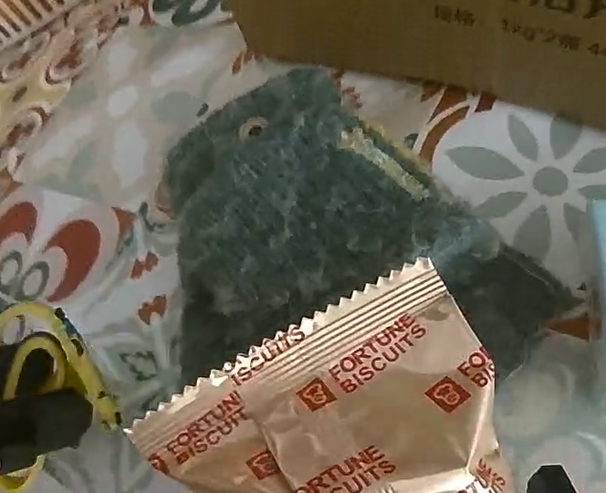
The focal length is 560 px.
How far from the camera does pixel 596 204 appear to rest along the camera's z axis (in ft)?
0.433

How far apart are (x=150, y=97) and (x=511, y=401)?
196 millimetres

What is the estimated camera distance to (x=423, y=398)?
9.8 centimetres

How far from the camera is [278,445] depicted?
0.098 m

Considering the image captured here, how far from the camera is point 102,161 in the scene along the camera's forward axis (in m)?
0.233

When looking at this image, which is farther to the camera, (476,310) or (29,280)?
(29,280)

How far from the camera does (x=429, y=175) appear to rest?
154 mm

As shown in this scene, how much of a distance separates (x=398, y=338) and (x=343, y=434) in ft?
0.071

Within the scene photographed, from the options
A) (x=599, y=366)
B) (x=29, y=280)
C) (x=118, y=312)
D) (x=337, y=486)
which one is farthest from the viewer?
(x=29, y=280)

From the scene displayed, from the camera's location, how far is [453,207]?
140 millimetres

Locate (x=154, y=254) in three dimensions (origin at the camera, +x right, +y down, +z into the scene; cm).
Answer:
(-5.3, 0.2, 19.8)

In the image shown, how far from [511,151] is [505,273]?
0.052 m

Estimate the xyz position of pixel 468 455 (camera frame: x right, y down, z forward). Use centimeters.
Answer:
(2.8, 3.5, 8.8)

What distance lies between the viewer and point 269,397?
4.08 inches

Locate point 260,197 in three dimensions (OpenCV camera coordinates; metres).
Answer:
(-0.012, -0.014, 0.161)

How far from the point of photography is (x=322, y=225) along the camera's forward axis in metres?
0.153

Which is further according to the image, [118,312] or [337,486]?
[118,312]

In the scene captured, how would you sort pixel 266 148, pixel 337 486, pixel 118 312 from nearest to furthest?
1. pixel 337 486
2. pixel 266 148
3. pixel 118 312

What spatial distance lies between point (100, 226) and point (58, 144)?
66mm

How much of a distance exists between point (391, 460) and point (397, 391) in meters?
0.014

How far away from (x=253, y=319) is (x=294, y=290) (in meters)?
0.013

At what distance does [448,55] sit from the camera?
0.175 m

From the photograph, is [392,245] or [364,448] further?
[392,245]
